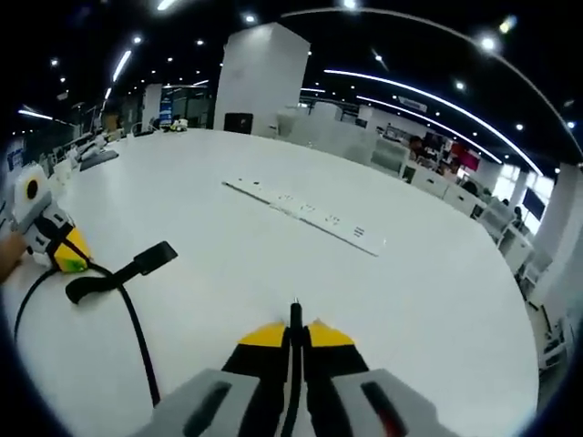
### depth from camera for the point at (x=188, y=188)
Reply in plain English.
The depth is 0.30 meters.

### Say which is nearer to the lens: the point at (x=376, y=218) or the point at (x=400, y=126). Reply in plain English.
Should be the point at (x=376, y=218).

### How far does the point at (x=145, y=331) lie from the point of view of this shot? Reply in plain English.
The point at (x=145, y=331) sits about 0.10 meters away.

### Estimate the camera's range to the point at (x=271, y=74). Reply in plain English.
The point at (x=271, y=74) sits about 2.18 meters away.

